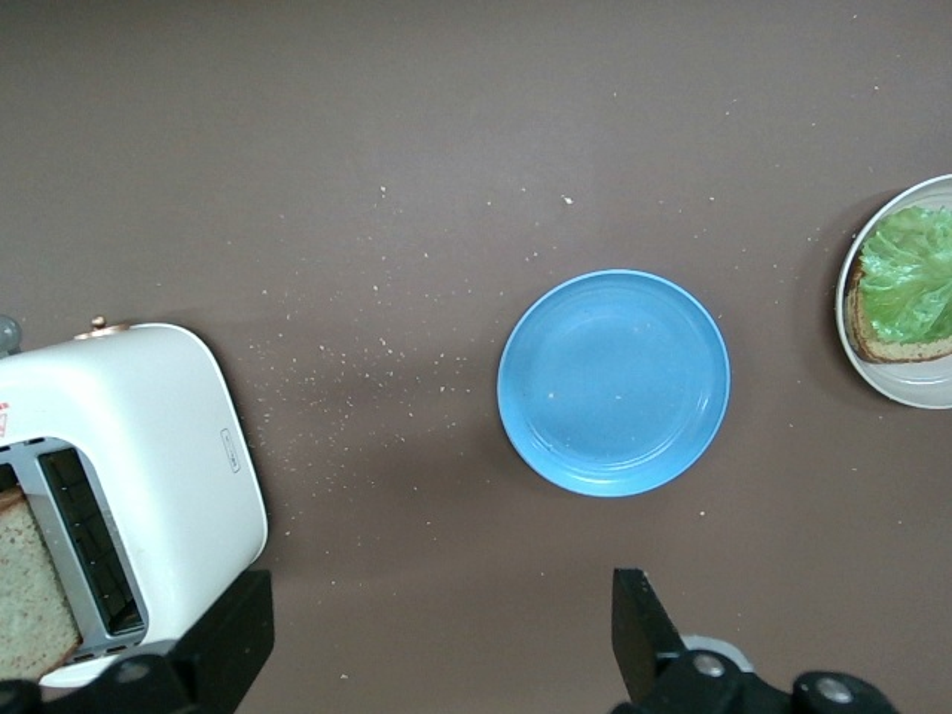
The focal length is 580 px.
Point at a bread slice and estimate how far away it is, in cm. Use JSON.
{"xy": [37, 628], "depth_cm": 34.9}
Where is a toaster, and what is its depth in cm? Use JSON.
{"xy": [124, 449], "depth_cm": 35.4}
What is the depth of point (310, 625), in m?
0.550
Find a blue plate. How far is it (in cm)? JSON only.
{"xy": [613, 387], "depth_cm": 50.7}
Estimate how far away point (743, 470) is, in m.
0.532
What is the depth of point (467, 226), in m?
0.487
